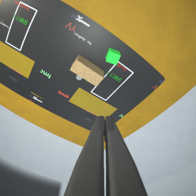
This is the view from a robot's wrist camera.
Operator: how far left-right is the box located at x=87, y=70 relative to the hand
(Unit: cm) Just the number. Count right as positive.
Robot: -3.4
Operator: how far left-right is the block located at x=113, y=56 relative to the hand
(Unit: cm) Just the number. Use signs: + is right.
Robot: +3.2
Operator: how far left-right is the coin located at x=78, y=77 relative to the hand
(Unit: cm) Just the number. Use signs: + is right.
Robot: -6.6
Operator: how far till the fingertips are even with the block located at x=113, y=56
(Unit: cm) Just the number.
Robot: 23.8
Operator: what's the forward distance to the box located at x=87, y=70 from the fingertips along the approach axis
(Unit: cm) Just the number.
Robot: 22.7
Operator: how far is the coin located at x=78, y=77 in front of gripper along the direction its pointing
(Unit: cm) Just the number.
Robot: 26.4
